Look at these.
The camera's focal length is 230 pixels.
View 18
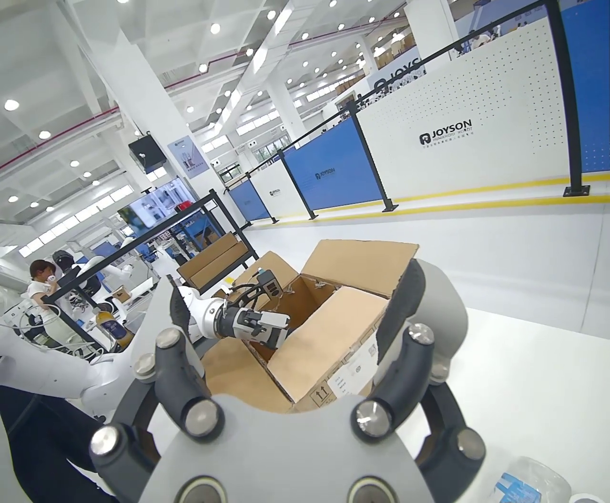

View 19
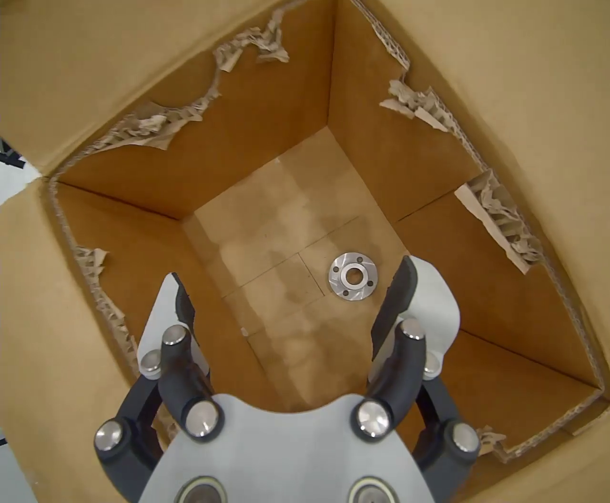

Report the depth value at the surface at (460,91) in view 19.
109 mm
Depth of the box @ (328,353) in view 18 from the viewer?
373 mm
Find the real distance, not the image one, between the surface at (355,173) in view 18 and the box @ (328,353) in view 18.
2499 mm
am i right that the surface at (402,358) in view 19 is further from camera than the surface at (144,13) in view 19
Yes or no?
No
